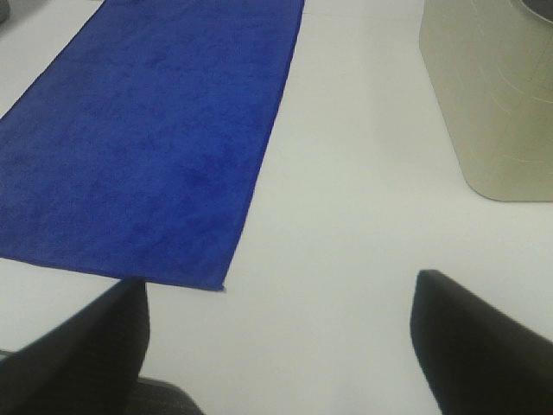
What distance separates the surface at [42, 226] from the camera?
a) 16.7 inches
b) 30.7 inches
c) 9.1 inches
a
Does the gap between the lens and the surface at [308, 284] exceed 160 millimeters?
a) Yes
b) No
a
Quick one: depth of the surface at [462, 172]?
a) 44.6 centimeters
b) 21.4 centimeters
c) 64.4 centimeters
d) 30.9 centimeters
a
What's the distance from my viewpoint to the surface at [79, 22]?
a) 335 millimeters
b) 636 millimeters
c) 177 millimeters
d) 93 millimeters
b
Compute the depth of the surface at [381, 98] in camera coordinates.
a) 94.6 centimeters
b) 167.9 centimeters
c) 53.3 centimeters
c
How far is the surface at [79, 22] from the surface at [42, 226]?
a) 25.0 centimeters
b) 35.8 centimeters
b
